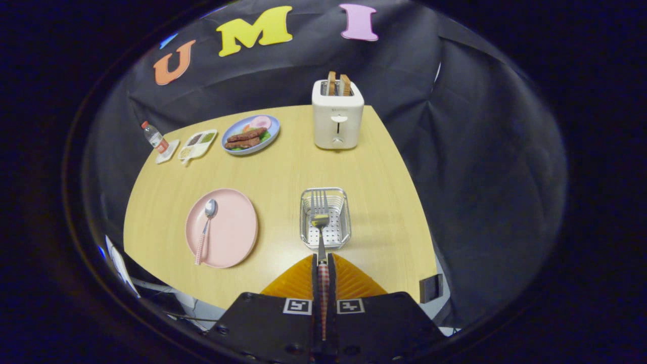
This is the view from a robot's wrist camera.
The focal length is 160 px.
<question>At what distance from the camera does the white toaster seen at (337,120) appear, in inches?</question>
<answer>13.4</answer>
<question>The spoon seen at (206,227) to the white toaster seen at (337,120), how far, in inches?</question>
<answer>16.6</answer>
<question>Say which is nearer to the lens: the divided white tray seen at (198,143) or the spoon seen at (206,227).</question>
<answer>spoon</answer>
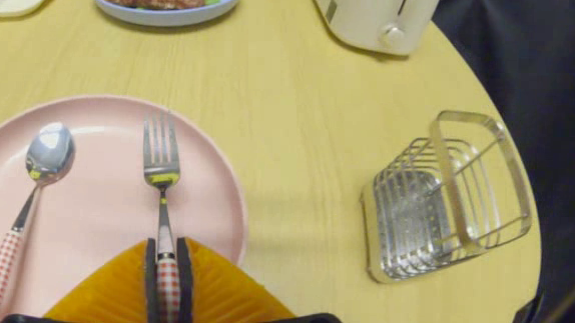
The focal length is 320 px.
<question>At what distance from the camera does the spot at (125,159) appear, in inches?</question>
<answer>8.4</answer>
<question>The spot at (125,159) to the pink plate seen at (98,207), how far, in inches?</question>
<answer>1.9</answer>
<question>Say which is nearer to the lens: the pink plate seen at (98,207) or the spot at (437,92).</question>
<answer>pink plate seen at (98,207)</answer>
